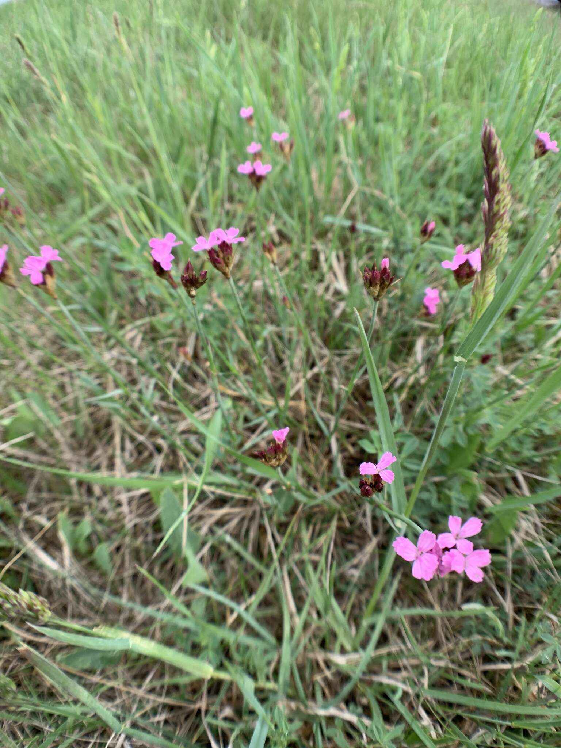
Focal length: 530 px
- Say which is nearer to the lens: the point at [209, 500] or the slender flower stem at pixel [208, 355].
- The slender flower stem at pixel [208, 355] is nearer.
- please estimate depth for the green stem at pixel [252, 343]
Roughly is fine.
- It's 12 inches away.
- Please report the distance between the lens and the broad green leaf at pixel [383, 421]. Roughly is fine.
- Estimated at 10 inches.
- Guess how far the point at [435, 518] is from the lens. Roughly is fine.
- Depth: 12 inches.
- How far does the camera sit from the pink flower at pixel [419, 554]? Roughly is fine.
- Around 9 inches.
